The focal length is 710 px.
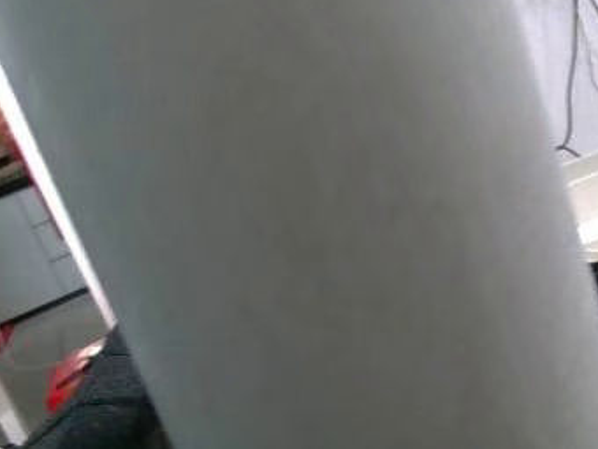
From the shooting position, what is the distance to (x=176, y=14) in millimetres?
45

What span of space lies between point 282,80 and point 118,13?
0.01 meters

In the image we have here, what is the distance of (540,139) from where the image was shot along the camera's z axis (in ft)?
0.17

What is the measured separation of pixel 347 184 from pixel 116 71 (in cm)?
1.7

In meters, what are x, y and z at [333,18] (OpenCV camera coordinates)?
(0.002, -0.013, 0.045)

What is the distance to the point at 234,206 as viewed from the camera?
48 mm

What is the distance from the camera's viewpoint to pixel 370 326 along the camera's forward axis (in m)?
0.05

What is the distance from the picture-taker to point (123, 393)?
7.2 cm

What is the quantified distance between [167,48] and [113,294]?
0.87 inches

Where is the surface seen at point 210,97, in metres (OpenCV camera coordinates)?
(-0.006, -0.008, 0.046)

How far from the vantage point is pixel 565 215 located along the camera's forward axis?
0.06m

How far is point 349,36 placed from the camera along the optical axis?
1.76 inches

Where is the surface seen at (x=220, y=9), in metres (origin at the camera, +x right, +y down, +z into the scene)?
(-0.005, -0.013, 0.044)

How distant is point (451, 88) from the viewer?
4.7cm

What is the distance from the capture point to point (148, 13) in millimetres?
45

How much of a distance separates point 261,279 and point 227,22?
1.7 centimetres
